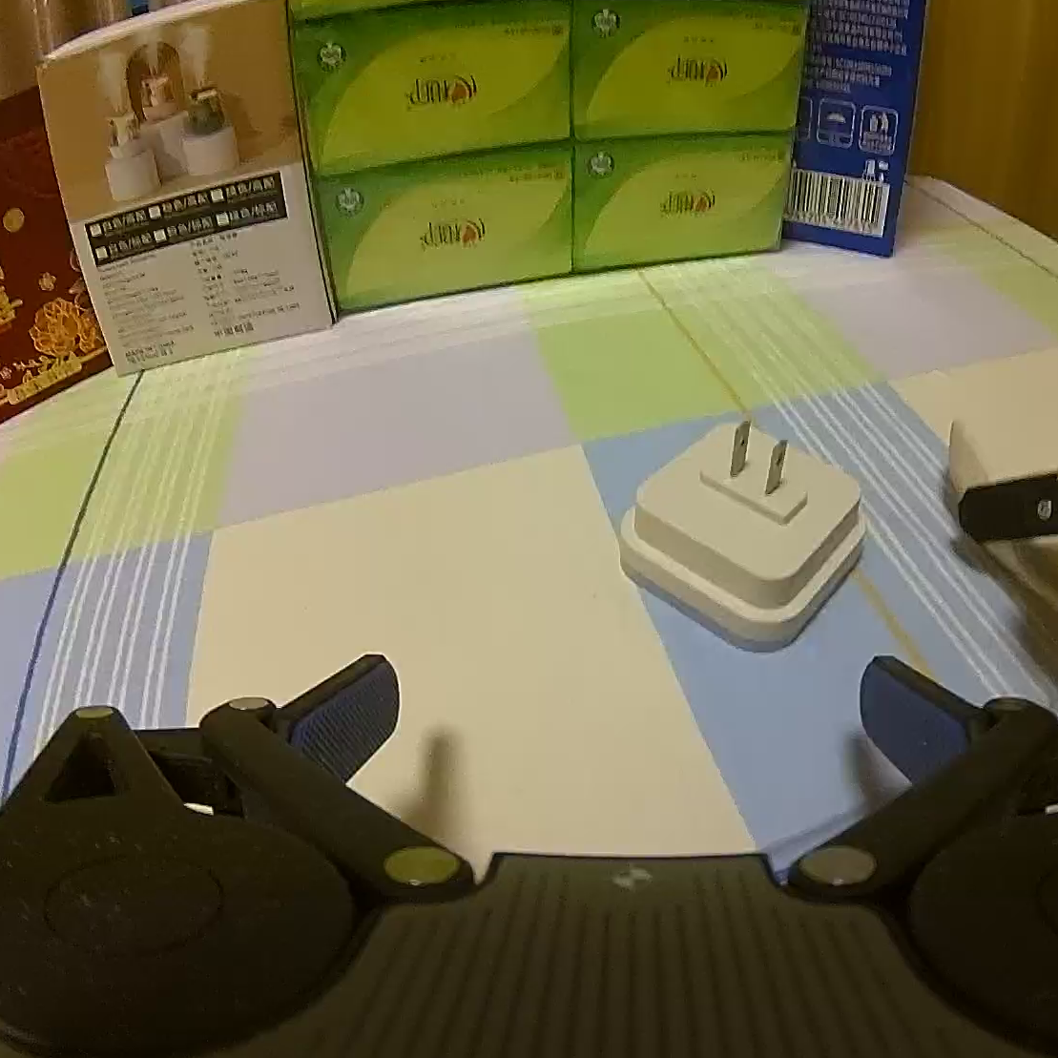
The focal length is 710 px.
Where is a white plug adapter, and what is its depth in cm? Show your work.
Position in the image: (748, 530)
Edges: (655, 473), (836, 586)
Size in the image = √((836 − 655)² + (586 − 473)²) = 213 px
True size ≈ 6.4 cm
Depth = focal length × true size ÷ size in the image = 710 × 6.4 ÷ 213 = 21.3 cm
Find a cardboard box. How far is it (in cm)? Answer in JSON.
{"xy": [657, 65], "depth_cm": 32.0}
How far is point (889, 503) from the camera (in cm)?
25.2
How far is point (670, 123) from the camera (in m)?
0.346
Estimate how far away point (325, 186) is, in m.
0.308
